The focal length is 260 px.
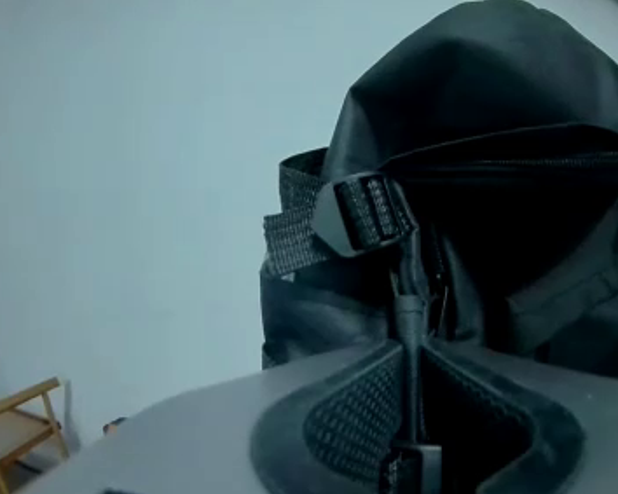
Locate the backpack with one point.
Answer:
(505, 170)

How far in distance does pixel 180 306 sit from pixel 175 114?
0.467 m

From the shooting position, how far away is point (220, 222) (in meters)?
0.645

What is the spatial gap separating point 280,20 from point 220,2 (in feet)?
0.680

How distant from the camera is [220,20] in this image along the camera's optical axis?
24.98 inches

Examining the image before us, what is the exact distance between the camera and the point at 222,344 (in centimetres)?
65.1

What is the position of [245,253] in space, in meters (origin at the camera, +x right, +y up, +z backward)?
(-0.148, -0.017, -0.644)

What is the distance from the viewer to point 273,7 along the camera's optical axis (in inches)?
24.75

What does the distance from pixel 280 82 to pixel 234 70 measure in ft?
0.427

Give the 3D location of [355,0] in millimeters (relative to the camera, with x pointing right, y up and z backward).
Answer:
(82, 760, -618)

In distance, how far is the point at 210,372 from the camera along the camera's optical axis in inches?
25.77

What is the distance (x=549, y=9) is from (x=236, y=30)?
1.369 m

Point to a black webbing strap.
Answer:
[405, 276]

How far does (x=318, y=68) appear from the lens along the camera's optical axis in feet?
2.062

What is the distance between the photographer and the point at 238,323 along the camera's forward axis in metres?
0.649

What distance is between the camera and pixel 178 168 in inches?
25.45
